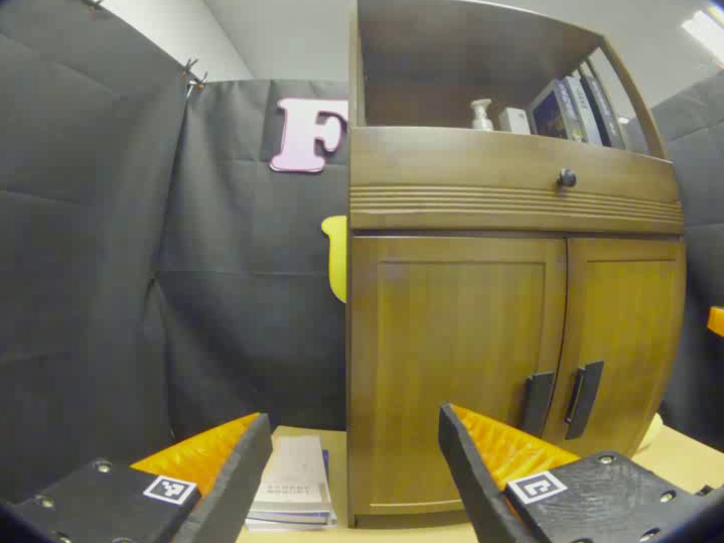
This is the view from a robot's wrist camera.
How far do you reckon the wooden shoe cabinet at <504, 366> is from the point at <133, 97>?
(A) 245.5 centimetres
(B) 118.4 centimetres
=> (B) 118.4 centimetres
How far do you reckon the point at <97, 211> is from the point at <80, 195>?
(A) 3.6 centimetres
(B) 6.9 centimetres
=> (B) 6.9 centimetres
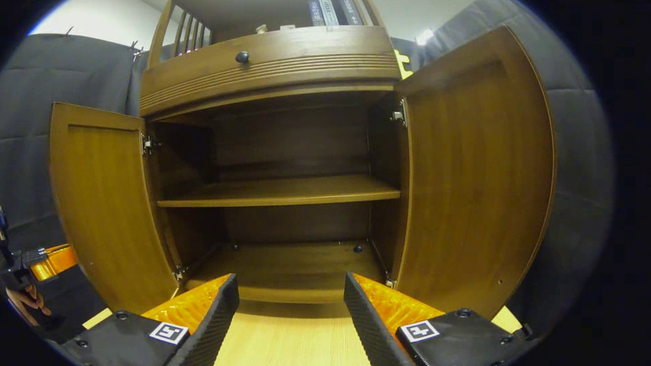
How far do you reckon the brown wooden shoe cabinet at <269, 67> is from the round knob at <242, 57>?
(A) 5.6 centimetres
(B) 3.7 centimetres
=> (A) 5.6 centimetres
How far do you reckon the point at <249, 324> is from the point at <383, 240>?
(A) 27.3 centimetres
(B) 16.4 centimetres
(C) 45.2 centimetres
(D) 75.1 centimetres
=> (C) 45.2 centimetres
